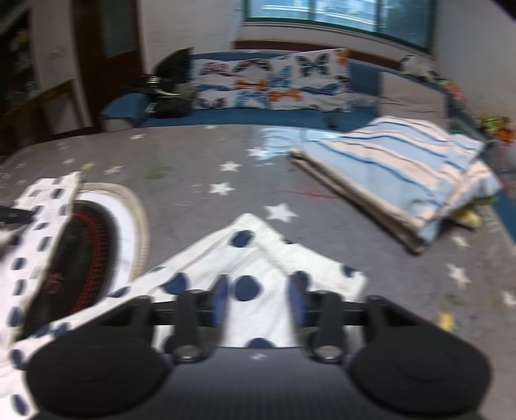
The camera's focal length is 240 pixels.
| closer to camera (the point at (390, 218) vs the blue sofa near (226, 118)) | the point at (390, 218) |
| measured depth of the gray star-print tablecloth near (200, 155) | 32.0 cm |
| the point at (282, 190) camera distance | 26.0 cm |
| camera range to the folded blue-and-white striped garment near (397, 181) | 20.7 cm |
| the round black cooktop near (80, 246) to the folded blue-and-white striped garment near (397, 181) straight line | 33.3 cm |
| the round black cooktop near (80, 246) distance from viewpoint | 20.5 cm |
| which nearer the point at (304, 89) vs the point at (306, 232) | the point at (306, 232) |
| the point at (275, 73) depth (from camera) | 142.9 cm |
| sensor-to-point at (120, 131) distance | 41.7 cm |
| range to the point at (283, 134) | 37.0 cm |
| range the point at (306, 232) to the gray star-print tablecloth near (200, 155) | 19.3 cm |
